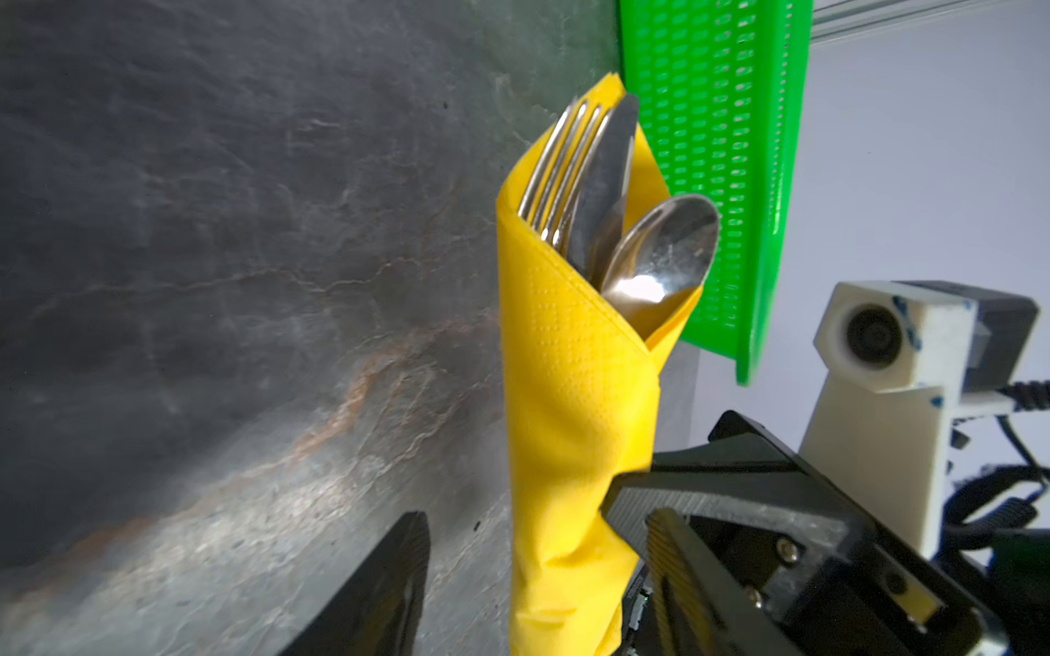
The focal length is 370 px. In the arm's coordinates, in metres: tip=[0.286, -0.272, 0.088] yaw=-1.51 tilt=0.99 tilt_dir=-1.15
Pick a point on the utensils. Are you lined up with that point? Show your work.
Utensils: pixel (602, 216)
Going straight down, the gripper lands at: (366, 453)
Gap right in the image ~ 0.027 m
Gap up in the image ~ 0.076 m
Image right, in the arm's axes = (cos(yaw), sin(yaw)) = (cos(-1.51), sin(-1.51)) = (0.061, -0.998)
Image up, in the arm's axes = (-sin(yaw), cos(yaw)) = (0.998, 0.061)
Move = gap right * image right + gap up * image up = 0.027 * (0.061, -0.998) + 0.076 * (0.998, 0.061) = (0.077, -0.022) m
Goal = tip + move = (0.286, -0.272) + (0.077, -0.022) = (0.363, -0.294) m
Distance to move = sqrt(0.077**2 + (-0.022)**2) = 0.080 m
Lined up (within 0.02 m)? 0.080 >= 0.02, so no
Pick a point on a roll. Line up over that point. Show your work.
Roll: pixel (573, 425)
Going straight down, the gripper lands at: (366, 453)
Gap right in the image ~ 0.015 m
Gap up in the image ~ 0.024 m
Image right, in the arm's axes = (cos(yaw), sin(yaw)) = (cos(-1.51), sin(-1.51)) = (0.061, -0.998)
Image up, in the arm's axes = (-sin(yaw), cos(yaw)) = (0.998, 0.061)
Move = gap right * image right + gap up * image up = 0.015 * (0.061, -0.998) + 0.024 * (0.998, 0.061) = (0.025, -0.014) m
Goal = tip + move = (0.286, -0.272) + (0.025, -0.014) = (0.311, -0.286) m
Distance to move = sqrt(0.025**2 + (-0.014)**2) = 0.029 m
Lined up to begin with (within 0.02 m)? 0.029 >= 0.02, so no
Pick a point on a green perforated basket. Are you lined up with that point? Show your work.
Green perforated basket: pixel (710, 170)
Going straight down, the gripper lands at: (366, 453)
Gap right in the image ~ 0.204 m
Gap up in the image ~ 0.118 m
Image right, in the arm's axes = (cos(yaw), sin(yaw)) = (cos(-1.51), sin(-1.51)) = (0.061, -0.998)
Image up, in the arm's axes = (-sin(yaw), cos(yaw)) = (0.998, 0.061)
Move = gap right * image right + gap up * image up = 0.204 * (0.061, -0.998) + 0.118 * (0.998, 0.061) = (0.130, -0.196) m
Goal = tip + move = (0.286, -0.272) + (0.130, -0.196) = (0.416, -0.468) m
Distance to move = sqrt(0.130**2 + (-0.196)**2) = 0.235 m
Lined up (within 0.02 m)? 0.235 >= 0.02, so no
